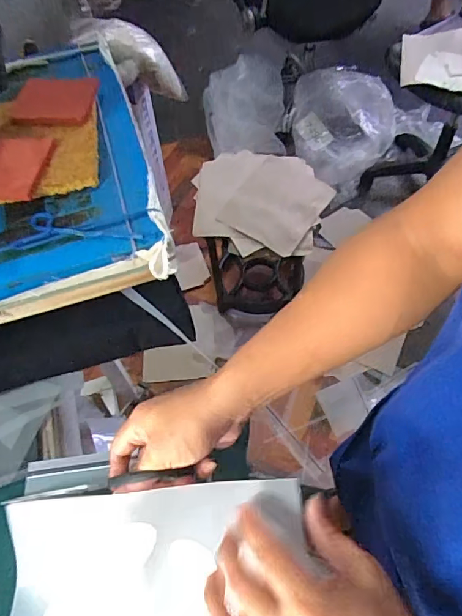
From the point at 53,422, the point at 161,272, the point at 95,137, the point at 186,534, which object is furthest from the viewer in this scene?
the point at 53,422

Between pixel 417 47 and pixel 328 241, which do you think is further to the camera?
pixel 328 241

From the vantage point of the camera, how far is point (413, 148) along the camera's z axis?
205.1cm

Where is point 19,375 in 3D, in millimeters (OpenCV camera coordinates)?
(-259, 83, 555)

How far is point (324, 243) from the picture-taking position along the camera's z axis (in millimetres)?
1800

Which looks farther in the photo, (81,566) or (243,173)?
(243,173)

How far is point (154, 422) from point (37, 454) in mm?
283

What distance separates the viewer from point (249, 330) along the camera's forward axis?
159.9cm

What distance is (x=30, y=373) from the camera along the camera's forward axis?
55.9 cm

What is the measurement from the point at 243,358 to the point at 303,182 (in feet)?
3.276

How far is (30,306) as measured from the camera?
45.0 cm

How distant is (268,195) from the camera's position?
1240mm

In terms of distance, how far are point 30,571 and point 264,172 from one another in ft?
3.650

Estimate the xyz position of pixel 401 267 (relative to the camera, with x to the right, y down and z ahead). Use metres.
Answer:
(0.133, -0.032, 0.347)

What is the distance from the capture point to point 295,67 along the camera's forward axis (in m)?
2.591

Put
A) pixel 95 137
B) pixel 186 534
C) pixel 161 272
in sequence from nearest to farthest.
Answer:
pixel 186 534 < pixel 161 272 < pixel 95 137

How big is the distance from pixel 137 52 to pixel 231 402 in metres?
1.242

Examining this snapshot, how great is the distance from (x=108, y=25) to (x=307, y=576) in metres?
1.445

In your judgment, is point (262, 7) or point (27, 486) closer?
point (27, 486)

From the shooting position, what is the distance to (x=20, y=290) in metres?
0.427

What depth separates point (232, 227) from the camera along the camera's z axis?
1191 mm

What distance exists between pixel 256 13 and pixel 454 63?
974 mm

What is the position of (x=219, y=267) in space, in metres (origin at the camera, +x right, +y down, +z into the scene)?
(-0.044, -0.155, 1.721)
